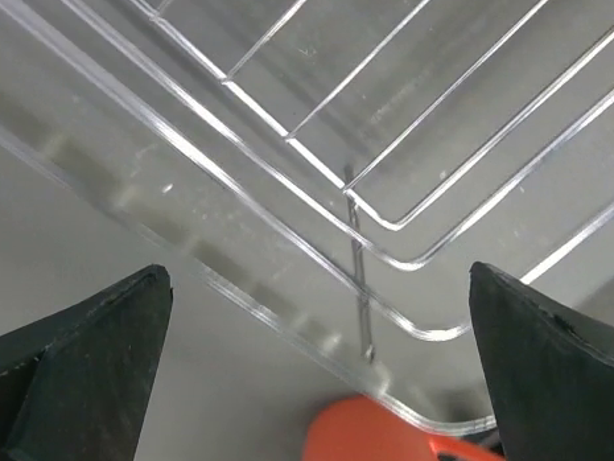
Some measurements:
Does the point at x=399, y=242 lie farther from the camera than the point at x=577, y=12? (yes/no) Yes.
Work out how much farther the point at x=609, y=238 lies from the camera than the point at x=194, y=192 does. 1.4 inches.
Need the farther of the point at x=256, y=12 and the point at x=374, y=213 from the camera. The point at x=374, y=213.
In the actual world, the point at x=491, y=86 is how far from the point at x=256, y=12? 4.0 inches.
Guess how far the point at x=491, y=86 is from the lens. 8.3 inches.
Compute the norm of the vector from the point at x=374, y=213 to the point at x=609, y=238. 4.9 inches.
